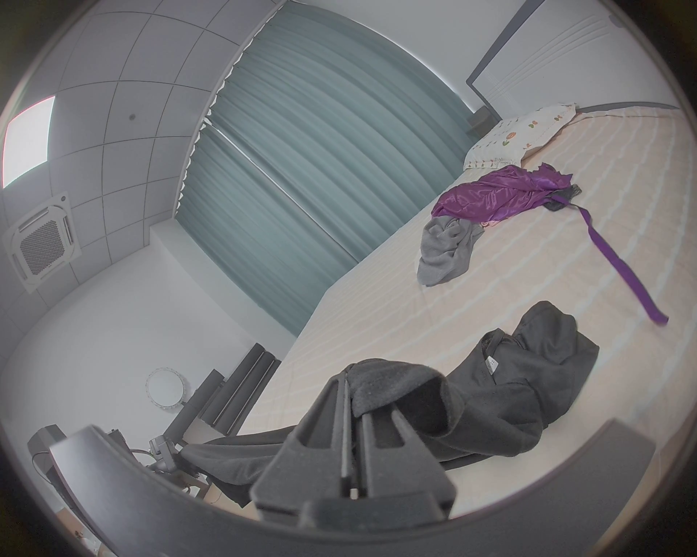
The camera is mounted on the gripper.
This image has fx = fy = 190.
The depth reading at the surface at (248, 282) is 2.5 meters.
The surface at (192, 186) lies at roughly 1.9 meters from the camera.
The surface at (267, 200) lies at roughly 1.8 meters from the camera.
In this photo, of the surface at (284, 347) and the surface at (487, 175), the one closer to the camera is the surface at (487, 175).
